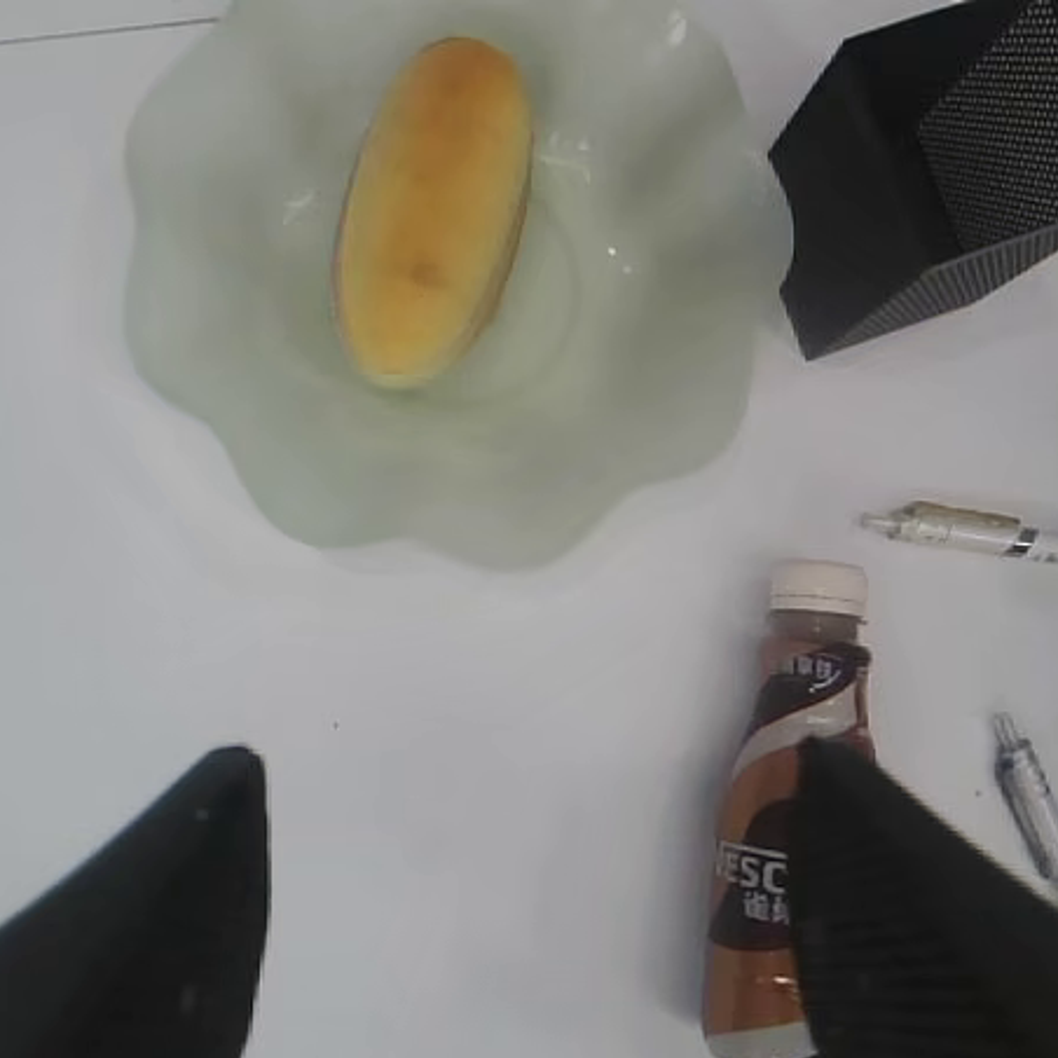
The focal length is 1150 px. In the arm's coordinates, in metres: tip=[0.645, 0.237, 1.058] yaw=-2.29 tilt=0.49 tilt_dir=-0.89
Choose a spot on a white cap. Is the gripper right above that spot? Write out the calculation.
White cap: at (813, 586)
Where the gripper would land: (443, 703)
Error right in the image ≈ 0.122 m
Error up in the image ≈ 0.040 m
Image right, in the arm's axes = (cos(yaw), sin(yaw)) = (cos(-2.29), sin(-2.29)) = (-0.659, -0.752)
Image up, in the arm's axes = (-sin(yaw), cos(yaw)) = (0.752, -0.659)
Move = error right * image right + error up * image up = 0.122 * (-0.659, -0.752) + 0.040 * (0.752, -0.659) = (-0.050, -0.118) m
New position = tip + move = (0.645, 0.237) + (-0.050, -0.118) = (0.595, 0.119) m
Distance to move = sqrt((-0.050)^2 + (-0.118)^2) = 0.128 m
Lined up (within 0.02 m)? 0.128 >= 0.02, so no
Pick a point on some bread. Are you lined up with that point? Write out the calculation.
Bread: at (431, 221)
Where the gripper would land: (443, 703)
Error right in the image ≈ -0.007 m
Error up in the image ≈ 0.152 m
Image right, in the arm's axes = (cos(yaw), sin(yaw)) = (cos(-2.29), sin(-2.29)) = (-0.659, -0.752)
Image up, in the arm's axes = (-sin(yaw), cos(yaw)) = (0.752, -0.659)
Move = error right * image right + error up * image up = -0.007 * (-0.659, -0.752) + 0.152 * (0.752, -0.659) = (0.119, -0.095) m
New position = tip + move = (0.645, 0.237) + (0.119, -0.095) = (0.764, 0.142) m
Distance to move = sqrt(0.119^2 + (-0.095)^2) = 0.152 m
Lined up (within 0.02 m)? 0.152 >= 0.02, so no
